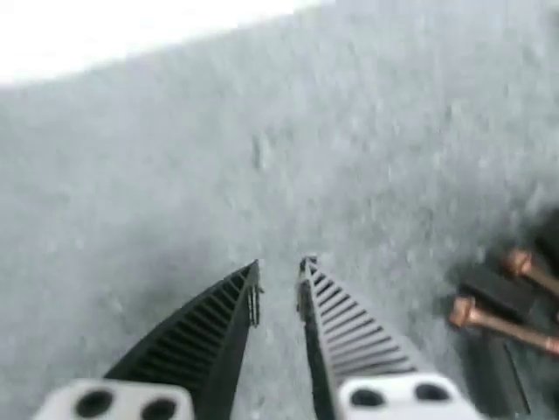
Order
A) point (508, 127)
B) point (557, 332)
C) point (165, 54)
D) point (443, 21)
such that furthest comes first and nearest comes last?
point (165, 54) → point (443, 21) → point (508, 127) → point (557, 332)

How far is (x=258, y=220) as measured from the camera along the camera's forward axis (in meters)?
0.28

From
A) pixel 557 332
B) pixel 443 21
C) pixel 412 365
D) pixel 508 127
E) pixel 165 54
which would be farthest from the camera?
pixel 165 54

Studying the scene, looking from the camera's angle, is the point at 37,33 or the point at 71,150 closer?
the point at 71,150

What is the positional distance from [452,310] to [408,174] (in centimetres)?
9.7

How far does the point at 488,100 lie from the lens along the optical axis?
280 mm

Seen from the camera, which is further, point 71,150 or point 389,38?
point 71,150

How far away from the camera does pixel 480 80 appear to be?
0.957 ft

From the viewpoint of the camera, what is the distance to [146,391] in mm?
73

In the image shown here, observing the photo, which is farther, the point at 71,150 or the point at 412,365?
the point at 71,150

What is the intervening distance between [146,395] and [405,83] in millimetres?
302

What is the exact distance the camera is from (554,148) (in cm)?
24.6

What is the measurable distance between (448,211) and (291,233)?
0.10 metres

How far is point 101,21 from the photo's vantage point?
43.4 cm

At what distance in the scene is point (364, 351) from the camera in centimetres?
8.6

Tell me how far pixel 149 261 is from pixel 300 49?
23.7cm

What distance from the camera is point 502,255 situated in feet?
0.73

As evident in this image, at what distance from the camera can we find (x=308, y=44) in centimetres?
37.6

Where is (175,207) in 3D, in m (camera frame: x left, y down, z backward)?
(0.083, -0.003, -0.315)

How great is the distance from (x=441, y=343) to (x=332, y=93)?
0.697 feet

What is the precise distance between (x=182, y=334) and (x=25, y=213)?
1.146ft

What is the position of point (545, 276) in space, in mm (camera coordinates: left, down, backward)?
(-136, 33, -203)

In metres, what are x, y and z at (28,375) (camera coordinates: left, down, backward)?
(0.176, 0.115, -0.276)
